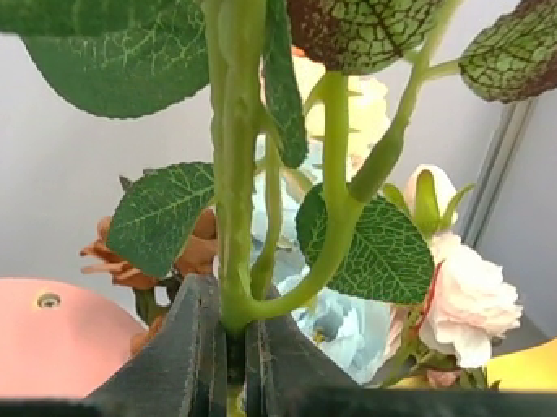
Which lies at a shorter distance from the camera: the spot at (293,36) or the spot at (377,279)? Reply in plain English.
The spot at (293,36).
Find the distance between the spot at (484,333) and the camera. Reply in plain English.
32.5 cm from the camera.
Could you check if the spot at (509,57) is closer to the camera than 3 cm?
Nope.
